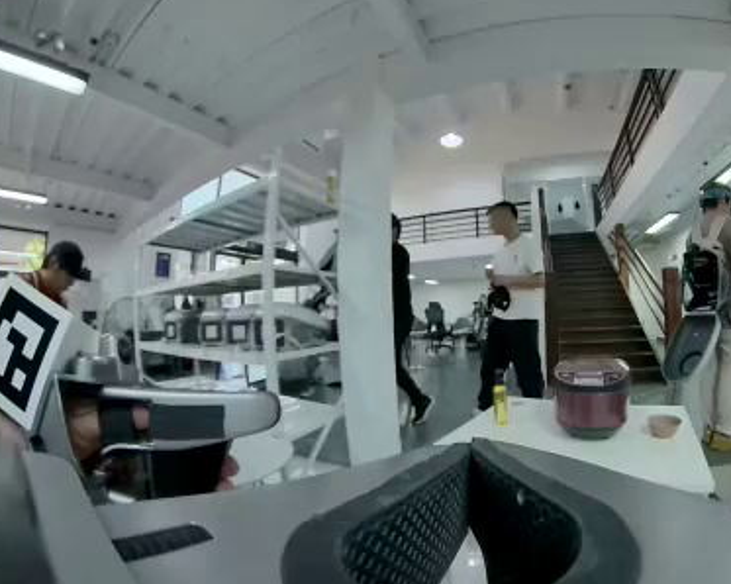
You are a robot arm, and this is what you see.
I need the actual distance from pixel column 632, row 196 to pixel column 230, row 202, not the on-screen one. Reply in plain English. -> Going straight from pixel column 632, row 196 to pixel column 230, row 202 covers 452.2 cm.
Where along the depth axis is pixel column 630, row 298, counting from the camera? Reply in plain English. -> The depth of pixel column 630, row 298 is 318.1 cm.
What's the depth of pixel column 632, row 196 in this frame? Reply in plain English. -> Pixel column 632, row 196 is at a depth of 282.5 cm.
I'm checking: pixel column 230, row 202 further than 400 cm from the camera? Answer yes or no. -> No
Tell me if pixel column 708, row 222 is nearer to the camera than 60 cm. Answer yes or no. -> No
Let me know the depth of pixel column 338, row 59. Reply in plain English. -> The distance from the camera to pixel column 338, row 59 is 183.3 cm.
